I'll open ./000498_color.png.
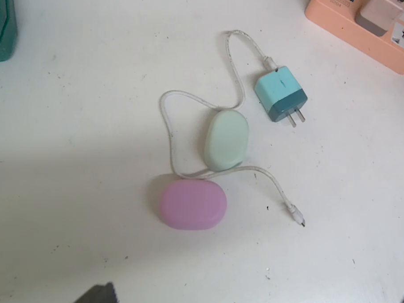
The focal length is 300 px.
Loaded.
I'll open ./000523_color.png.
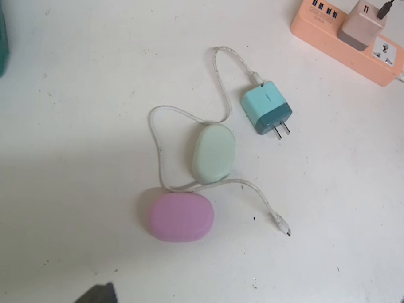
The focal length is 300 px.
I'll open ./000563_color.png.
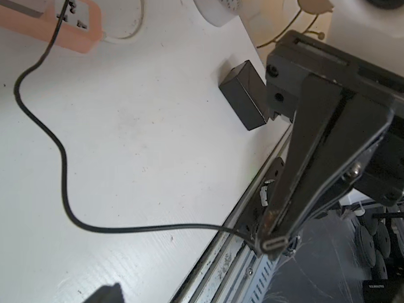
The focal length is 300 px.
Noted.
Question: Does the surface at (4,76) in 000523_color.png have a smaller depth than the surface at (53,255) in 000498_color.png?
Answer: Nope

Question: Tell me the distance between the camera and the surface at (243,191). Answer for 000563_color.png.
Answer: ~51 cm

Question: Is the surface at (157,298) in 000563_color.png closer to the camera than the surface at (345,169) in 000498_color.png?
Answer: Nope

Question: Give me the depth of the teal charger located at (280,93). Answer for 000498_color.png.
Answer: ~30 cm

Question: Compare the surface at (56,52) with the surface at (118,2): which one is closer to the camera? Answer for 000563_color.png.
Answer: The surface at (56,52)

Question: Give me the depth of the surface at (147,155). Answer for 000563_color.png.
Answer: ~40 cm

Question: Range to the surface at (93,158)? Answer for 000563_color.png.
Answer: ~35 cm

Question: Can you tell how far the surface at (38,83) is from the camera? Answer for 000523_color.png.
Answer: ~32 cm

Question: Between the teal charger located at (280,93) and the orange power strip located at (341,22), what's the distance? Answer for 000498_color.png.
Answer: ~14 cm

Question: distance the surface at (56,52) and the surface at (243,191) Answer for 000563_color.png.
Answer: ~32 cm

